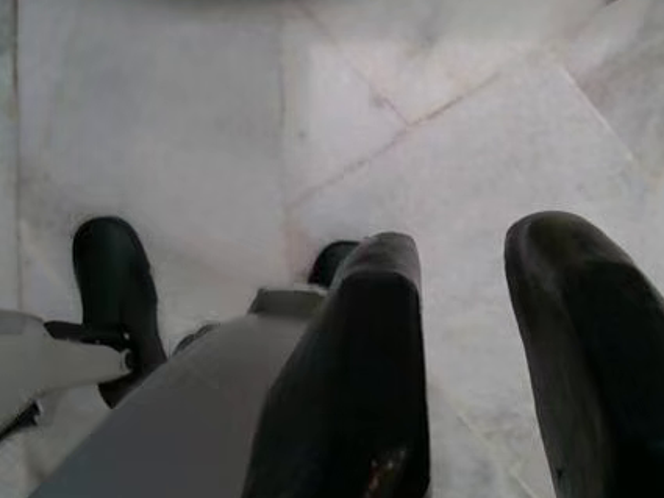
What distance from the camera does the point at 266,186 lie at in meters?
0.62

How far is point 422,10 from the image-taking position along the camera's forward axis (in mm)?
584

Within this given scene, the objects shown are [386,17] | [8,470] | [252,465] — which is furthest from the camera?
[8,470]

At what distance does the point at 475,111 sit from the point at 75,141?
15.42 inches

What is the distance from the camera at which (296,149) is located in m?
0.61

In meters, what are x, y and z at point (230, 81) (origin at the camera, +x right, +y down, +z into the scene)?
(-0.098, -0.163, 0.604)

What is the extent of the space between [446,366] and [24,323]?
377 millimetres

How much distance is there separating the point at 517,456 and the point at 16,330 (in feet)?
1.53

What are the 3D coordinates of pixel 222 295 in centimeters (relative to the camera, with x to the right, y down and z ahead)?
(-10.8, 4.5, 63.5)

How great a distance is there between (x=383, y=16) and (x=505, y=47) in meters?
0.12

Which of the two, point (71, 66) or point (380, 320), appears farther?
point (71, 66)

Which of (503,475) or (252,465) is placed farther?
(503,475)

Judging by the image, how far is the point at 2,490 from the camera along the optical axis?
2.215ft

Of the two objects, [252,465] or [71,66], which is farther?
[71,66]

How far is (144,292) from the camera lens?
0.61 meters

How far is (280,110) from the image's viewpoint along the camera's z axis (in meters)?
0.60

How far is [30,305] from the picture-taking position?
2.126ft

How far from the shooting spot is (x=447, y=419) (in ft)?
2.07

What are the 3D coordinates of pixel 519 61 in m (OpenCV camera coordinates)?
(0.181, -0.181, 0.585)

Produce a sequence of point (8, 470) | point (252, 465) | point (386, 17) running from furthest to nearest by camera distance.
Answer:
point (8, 470), point (386, 17), point (252, 465)

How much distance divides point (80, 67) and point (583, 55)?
0.49 meters

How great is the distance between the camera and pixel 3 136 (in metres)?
0.63

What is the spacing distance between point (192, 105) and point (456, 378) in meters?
0.37
